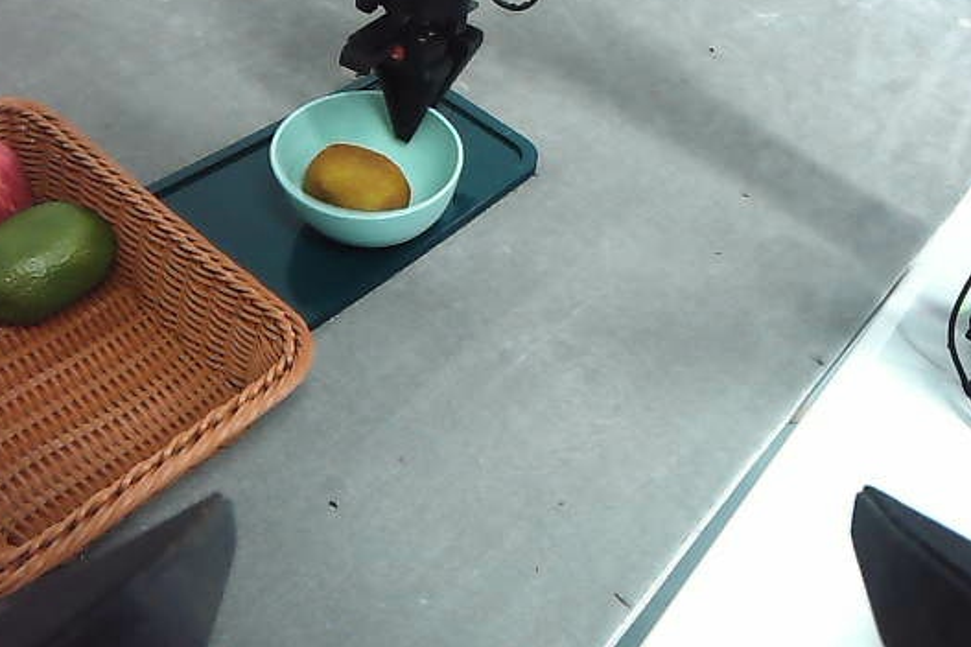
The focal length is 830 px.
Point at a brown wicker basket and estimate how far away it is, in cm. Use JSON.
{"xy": [80, 411], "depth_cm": 44.7}
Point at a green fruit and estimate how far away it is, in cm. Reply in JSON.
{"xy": [35, 264], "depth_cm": 44.9}
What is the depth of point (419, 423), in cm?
48.3
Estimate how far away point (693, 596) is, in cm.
44.1
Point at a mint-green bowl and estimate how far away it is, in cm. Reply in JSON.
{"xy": [350, 117], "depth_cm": 58.1}
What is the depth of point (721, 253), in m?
0.609
